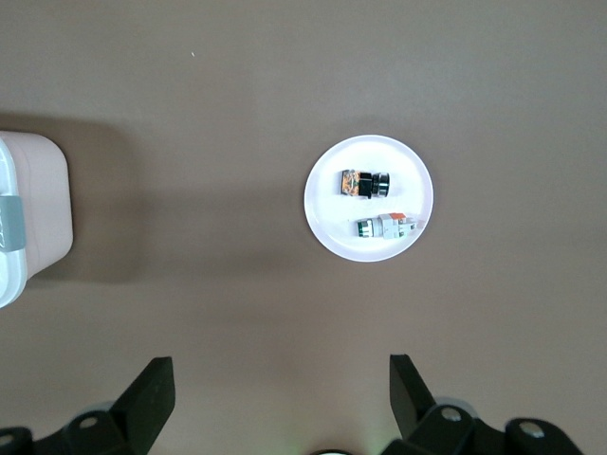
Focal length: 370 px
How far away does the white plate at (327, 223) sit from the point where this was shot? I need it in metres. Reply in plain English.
The camera is 0.557 m from the white plate at (327, 223).
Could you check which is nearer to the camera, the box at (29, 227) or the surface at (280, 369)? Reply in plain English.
The box at (29, 227) is closer to the camera.
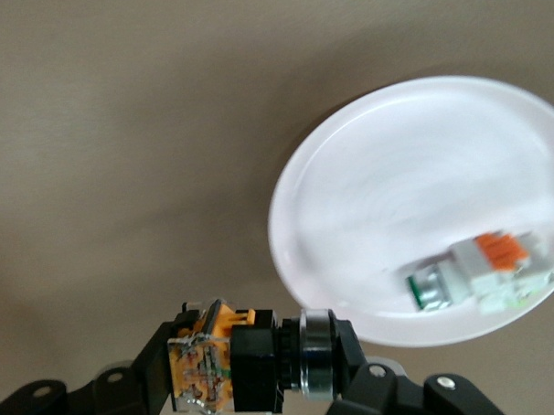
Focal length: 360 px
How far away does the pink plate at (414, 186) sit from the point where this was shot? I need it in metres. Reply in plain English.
The camera is 0.217 m from the pink plate at (414, 186).
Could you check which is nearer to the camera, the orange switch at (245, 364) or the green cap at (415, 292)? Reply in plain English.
The orange switch is closer to the camera.
